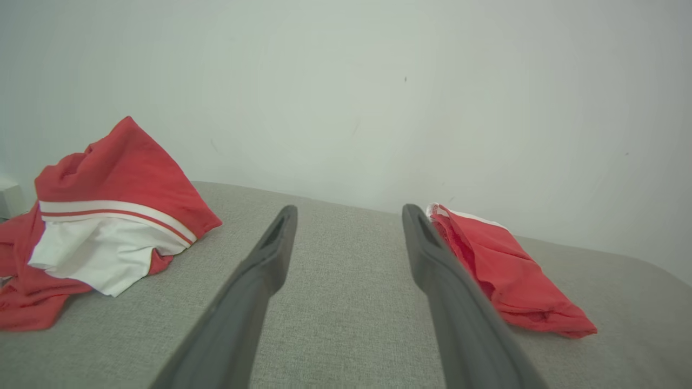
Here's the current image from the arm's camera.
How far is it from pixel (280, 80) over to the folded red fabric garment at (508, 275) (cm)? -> ~54.2 cm
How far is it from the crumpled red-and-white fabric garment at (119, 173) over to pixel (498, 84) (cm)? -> ~66.8 cm
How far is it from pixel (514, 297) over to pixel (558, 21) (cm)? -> ~59.0 cm
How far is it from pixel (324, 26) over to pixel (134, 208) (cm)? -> ~47.8 cm
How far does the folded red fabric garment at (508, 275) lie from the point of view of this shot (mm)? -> ~270 mm
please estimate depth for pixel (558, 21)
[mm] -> ~501 mm
